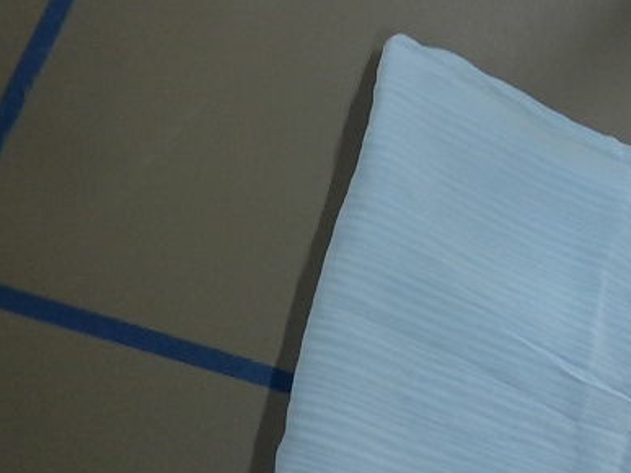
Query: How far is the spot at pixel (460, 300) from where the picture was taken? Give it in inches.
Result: 15.6 in.
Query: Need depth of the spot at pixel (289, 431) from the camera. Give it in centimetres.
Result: 35.5 cm.
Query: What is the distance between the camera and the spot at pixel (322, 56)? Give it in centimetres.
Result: 40.5 cm.
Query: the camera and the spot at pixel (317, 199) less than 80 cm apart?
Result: Yes.
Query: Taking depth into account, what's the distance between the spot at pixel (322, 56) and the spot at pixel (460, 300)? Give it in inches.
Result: 5.9 in.
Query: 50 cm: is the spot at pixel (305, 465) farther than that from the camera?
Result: No.
